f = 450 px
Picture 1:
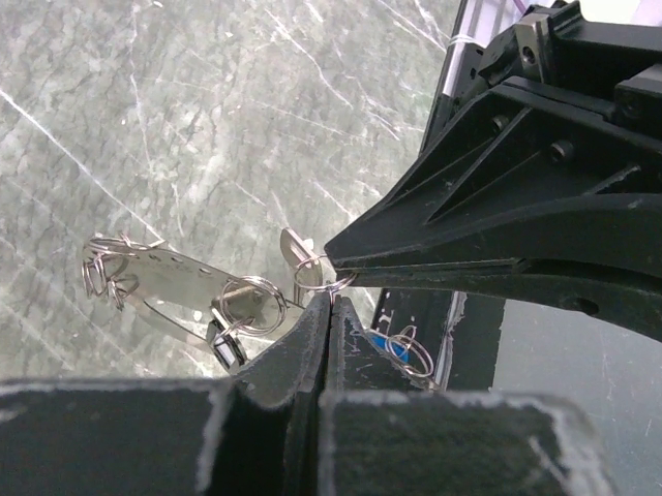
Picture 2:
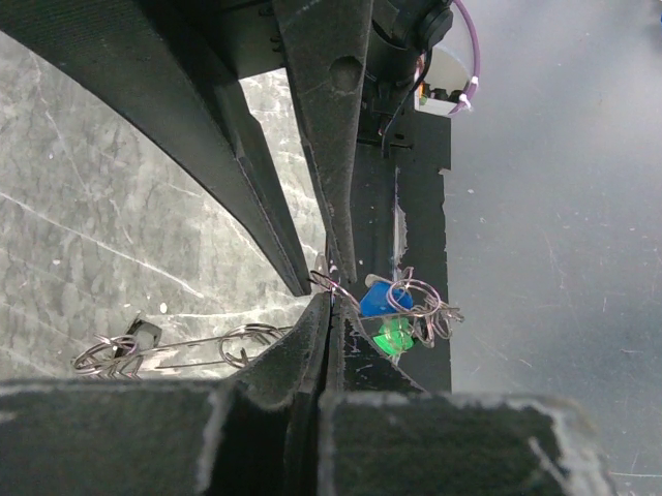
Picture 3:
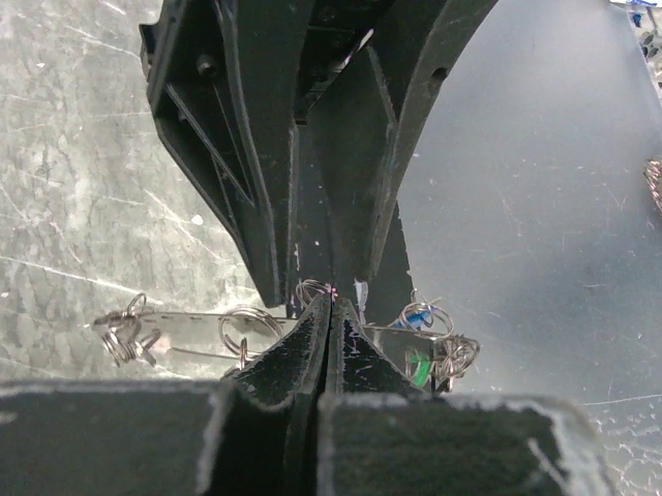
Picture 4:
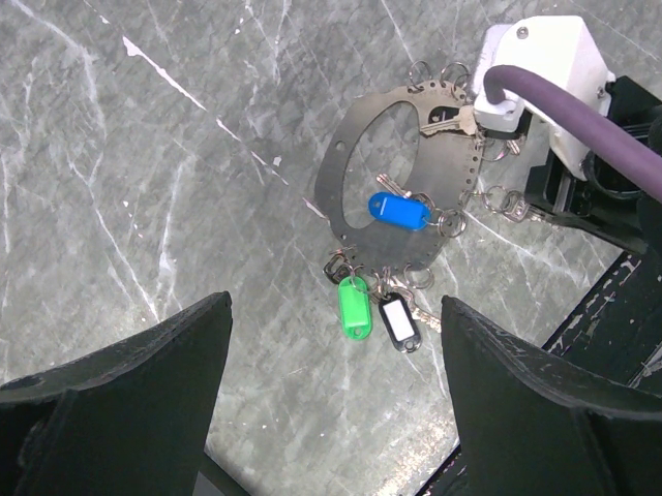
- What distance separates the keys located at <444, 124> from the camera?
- 360 millimetres.
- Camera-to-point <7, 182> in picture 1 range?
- Depth: 337 millimetres.
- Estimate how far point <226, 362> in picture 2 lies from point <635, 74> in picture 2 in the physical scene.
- ~625 millimetres
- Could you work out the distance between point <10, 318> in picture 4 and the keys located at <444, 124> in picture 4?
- 380 millimetres
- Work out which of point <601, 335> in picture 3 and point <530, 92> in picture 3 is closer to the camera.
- Point <601, 335> in picture 3 is closest.
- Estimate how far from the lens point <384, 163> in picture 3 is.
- Its depth is about 151 millimetres.
